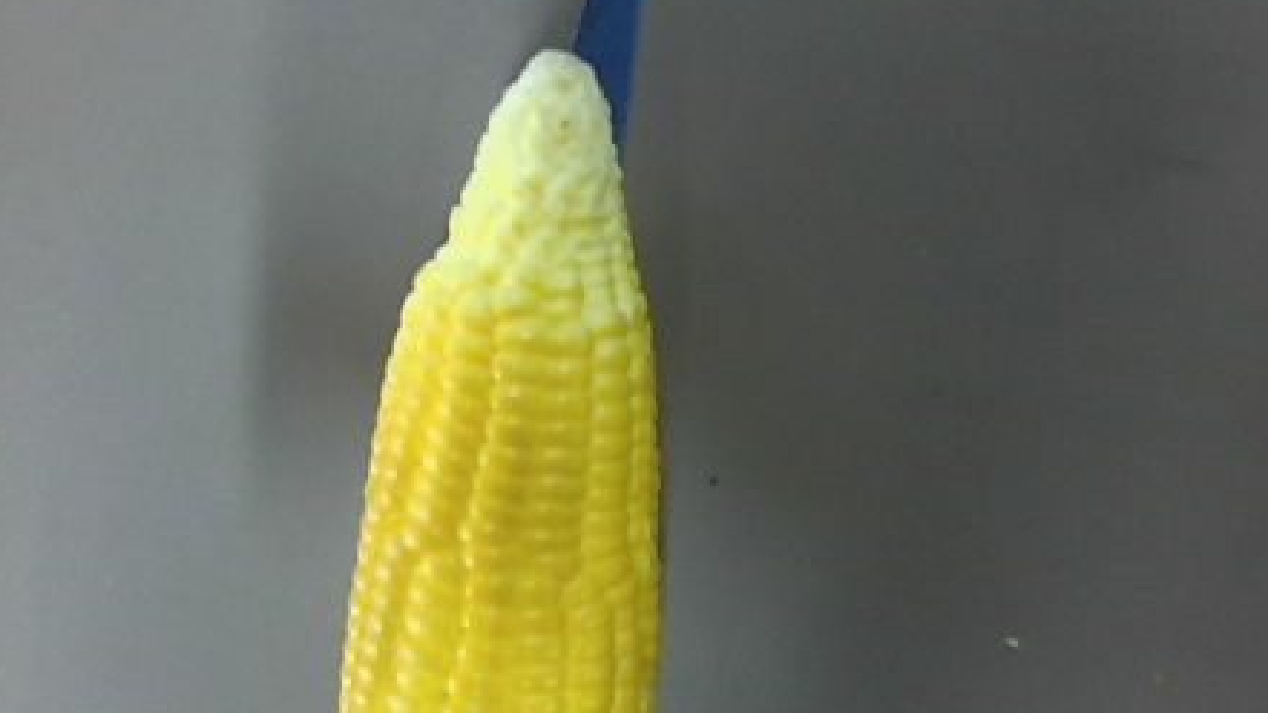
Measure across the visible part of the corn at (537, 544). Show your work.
Actual size ≈ 4.2 cm
Opposite edges: (362, 526), (657, 557)
Size in the image = √((657 − 362)² + (557 − 526)²) = 297 px
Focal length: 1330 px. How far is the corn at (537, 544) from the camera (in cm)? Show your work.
Distance = focal length × actual size / size in the image = 1330 × 4.2 / 297 = 18.8 cm
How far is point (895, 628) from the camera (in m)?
0.230
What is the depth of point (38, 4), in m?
0.213
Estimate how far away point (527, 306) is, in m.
0.176
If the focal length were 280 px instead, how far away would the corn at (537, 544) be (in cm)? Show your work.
Distance = focal length × actual size / size in the image = 280 × 4.2 / 297 = 4.0 cm
